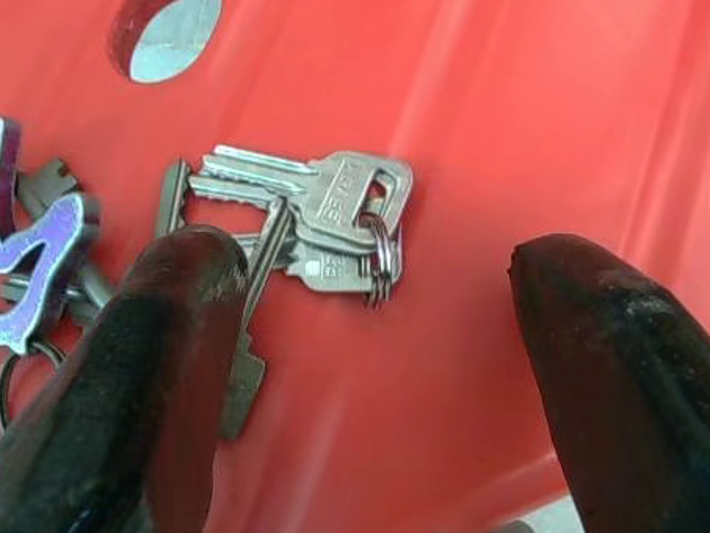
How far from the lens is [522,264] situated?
97 millimetres

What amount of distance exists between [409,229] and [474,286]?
0.054ft

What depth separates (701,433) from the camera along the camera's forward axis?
0.193 feet

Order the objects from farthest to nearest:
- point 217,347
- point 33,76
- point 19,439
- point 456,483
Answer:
point 33,76
point 456,483
point 217,347
point 19,439

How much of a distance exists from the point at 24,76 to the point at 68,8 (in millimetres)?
21

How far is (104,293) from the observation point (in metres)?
0.126

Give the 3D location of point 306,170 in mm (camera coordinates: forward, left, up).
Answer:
(126, 10, 20)

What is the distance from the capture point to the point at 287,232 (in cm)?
12.2

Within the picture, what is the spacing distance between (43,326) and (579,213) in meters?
0.106

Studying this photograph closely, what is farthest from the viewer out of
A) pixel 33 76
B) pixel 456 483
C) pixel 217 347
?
pixel 33 76

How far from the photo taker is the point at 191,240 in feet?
0.304

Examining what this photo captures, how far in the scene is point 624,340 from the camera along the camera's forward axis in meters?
0.068

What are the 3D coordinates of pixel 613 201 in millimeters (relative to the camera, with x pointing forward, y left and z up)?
(112, -47, 12)

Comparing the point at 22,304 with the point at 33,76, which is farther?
the point at 33,76

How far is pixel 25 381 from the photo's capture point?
0.428ft

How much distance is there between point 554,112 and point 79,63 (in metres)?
0.115

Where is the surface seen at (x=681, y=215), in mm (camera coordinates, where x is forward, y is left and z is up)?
(108, -57, 9)

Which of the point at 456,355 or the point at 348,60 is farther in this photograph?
the point at 348,60

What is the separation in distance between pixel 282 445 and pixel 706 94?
0.329ft

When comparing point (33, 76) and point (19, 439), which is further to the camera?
point (33, 76)

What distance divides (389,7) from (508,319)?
0.073 m

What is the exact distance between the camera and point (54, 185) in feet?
0.459

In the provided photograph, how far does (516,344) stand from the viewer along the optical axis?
10.9 centimetres
